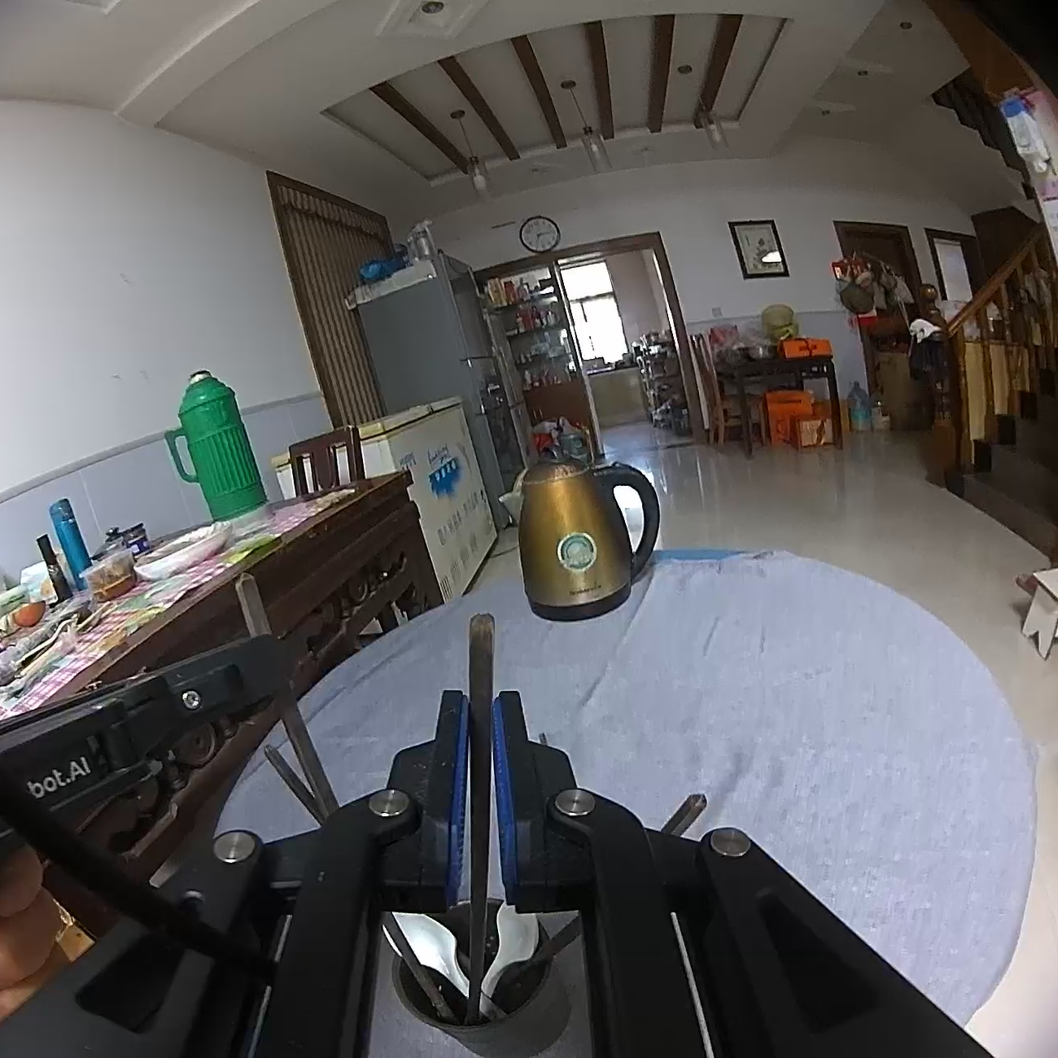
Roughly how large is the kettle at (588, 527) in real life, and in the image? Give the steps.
Real size ≈ 20.6 cm
Edge pixels: (585, 617), (591, 467)
Apparent size = √((591 − 585)² + (617 − 467)²) = 150 px
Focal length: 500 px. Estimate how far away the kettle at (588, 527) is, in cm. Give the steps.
Depth = focal length × real size ÷ apparent size = 500 × 20.6 ÷ 150 = 68.7 cm
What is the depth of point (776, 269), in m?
3.326
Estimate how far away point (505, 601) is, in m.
0.809
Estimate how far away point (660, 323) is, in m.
4.122
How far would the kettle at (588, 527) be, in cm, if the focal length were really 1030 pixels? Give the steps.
Depth = focal length × real size ÷ apparent size = 1030 × 20.6 ÷ 150 = 141.5 cm
